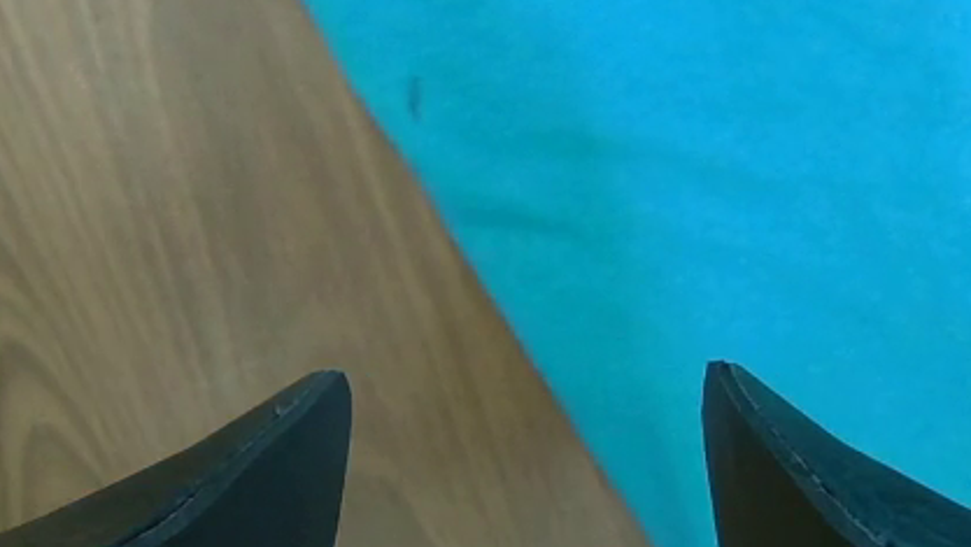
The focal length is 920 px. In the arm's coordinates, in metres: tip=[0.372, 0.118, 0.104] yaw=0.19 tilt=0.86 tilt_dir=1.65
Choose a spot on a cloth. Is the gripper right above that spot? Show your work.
Cloth: pixel (839, 50)
Spot straight below the gripper: (497, 343)
Gap right in the picture ~ 0.085 m
Gap up in the picture ~ 0.072 m
Picture right, in the arm's axes = (cos(yaw), sin(yaw)) = (cos(0.19), sin(0.19)) = (0.982, 0.189)
Picture up, in the arm's axes = (-sin(yaw), cos(yaw)) = (-0.189, 0.982)
Move = gap right * picture right + gap up * picture up = 0.085 * (0.982, 0.189) + 0.072 * (-0.189, 0.982) = (0.070, 0.087) m
Target = tip + move = (0.372, 0.118) + (0.070, 0.087) = (0.442, 0.205) m
Distance to move = sqrt(0.070**2 + 0.087**2) = 0.112 m
Lined up (within 0.02 m)? 0.112 >= 0.02, so no
